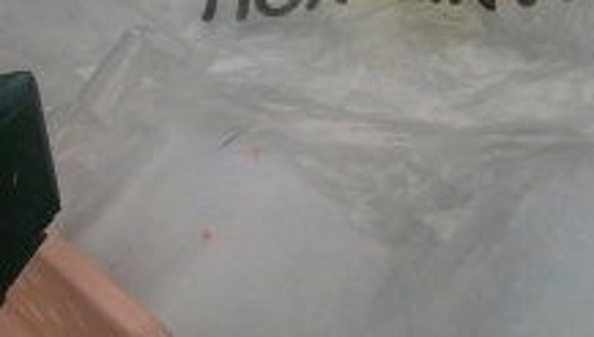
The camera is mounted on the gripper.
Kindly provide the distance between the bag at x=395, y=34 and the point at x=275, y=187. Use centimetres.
11.0
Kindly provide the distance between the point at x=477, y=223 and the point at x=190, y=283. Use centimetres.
10.6
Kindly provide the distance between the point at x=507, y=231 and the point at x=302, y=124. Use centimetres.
9.5
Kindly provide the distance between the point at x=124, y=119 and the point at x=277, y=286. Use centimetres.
10.8
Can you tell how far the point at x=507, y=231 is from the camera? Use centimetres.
21.7
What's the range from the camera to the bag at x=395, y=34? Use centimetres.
29.2
